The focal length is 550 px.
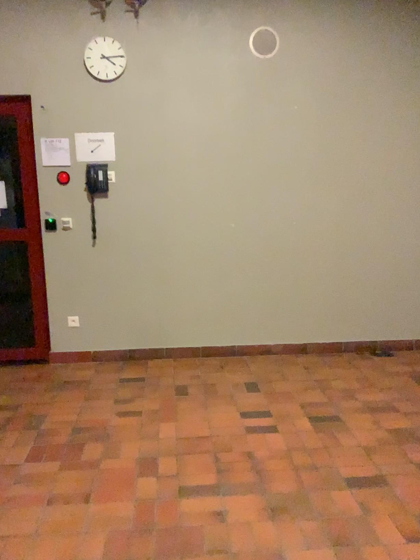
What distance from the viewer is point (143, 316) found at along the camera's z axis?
4502mm

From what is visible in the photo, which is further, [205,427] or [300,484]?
[205,427]

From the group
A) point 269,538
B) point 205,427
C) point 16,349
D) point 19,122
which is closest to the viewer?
point 269,538

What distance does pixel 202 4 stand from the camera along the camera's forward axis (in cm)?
408

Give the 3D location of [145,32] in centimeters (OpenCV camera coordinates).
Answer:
(-48, -184, 409)

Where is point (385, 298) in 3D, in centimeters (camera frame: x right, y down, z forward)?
(147, 15, 462)

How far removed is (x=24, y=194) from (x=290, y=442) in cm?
274

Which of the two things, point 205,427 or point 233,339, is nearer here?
point 205,427

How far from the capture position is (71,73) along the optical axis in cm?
411

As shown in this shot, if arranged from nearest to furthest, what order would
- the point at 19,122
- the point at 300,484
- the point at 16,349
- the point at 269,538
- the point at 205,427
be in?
the point at 269,538, the point at 300,484, the point at 205,427, the point at 19,122, the point at 16,349

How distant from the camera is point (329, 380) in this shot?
397cm

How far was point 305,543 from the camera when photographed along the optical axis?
222 centimetres

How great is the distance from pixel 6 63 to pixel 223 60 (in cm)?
162

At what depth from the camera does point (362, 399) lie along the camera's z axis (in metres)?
3.63

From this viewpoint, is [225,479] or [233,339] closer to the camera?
[225,479]

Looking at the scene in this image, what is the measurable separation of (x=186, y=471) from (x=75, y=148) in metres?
2.60

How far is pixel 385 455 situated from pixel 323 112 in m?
2.63

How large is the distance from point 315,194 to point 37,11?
2.50 metres

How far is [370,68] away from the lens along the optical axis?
4264 millimetres

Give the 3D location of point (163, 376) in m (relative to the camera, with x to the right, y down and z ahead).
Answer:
(-0.35, 0.72, 4.14)

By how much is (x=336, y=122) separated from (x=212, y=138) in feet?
3.21

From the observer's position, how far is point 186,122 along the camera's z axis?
4.24m

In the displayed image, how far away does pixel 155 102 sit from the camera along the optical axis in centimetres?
420
